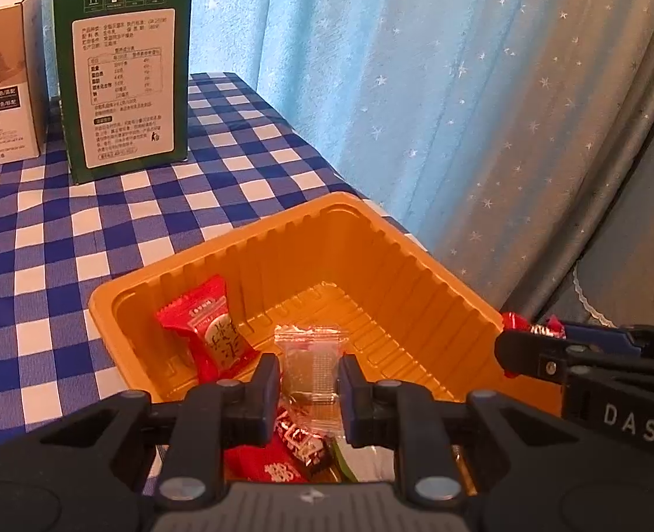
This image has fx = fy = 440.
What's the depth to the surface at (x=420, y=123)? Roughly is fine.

0.82m

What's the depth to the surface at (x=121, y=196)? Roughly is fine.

0.38m

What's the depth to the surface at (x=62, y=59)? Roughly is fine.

0.29m

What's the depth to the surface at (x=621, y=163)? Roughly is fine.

0.91m

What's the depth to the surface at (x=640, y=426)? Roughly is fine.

0.08m

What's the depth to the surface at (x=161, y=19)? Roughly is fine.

0.32m

